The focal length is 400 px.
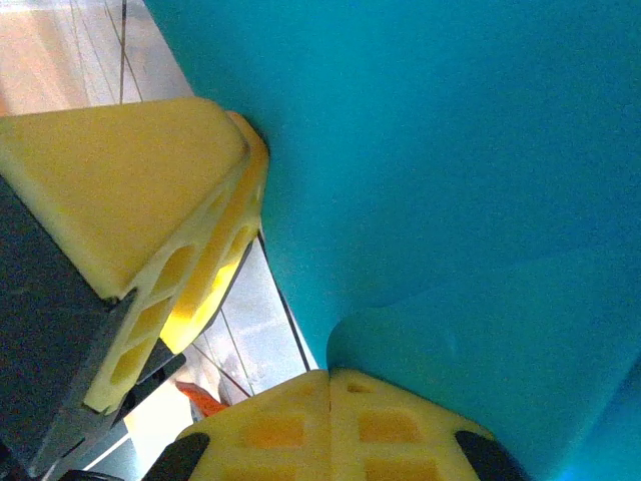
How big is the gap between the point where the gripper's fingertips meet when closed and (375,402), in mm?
22

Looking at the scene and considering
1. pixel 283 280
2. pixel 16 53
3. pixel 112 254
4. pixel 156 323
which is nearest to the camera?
pixel 112 254

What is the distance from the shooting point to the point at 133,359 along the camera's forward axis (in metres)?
0.08

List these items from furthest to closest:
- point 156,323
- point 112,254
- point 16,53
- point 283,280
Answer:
1. point 16,53
2. point 283,280
3. point 156,323
4. point 112,254

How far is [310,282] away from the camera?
0.321ft

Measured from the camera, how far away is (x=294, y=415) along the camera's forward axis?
0.230 feet

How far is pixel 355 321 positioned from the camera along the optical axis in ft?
0.28

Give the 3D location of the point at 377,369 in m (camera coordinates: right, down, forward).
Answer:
(0.012, 0.027, 0.085)

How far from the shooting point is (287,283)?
4.37 inches

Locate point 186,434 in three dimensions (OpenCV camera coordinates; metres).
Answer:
(-0.022, 0.031, 0.064)

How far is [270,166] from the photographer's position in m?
0.09

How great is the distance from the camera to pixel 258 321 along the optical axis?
6.19 inches

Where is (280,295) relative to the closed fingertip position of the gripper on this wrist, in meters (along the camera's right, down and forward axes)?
(-0.014, -0.019, 0.032)

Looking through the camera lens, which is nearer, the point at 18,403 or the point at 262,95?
the point at 18,403

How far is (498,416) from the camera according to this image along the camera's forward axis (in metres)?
0.06

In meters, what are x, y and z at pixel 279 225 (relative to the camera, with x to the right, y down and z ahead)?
(-0.010, -0.005, 0.100)

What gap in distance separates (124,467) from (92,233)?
0.69 meters

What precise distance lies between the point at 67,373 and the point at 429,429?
2.27 inches

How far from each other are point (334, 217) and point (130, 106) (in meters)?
0.04

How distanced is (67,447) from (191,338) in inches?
1.71

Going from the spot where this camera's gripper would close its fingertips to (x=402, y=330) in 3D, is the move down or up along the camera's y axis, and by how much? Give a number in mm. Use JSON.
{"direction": "up", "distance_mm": 19}

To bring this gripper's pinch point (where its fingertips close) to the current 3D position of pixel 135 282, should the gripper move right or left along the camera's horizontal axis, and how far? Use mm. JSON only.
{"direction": "left", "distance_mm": 30}

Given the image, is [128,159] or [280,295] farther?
[280,295]

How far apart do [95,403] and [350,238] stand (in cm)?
5.6

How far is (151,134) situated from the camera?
0.07 meters

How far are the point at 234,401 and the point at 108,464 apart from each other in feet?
1.45

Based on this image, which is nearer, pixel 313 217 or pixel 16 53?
pixel 313 217
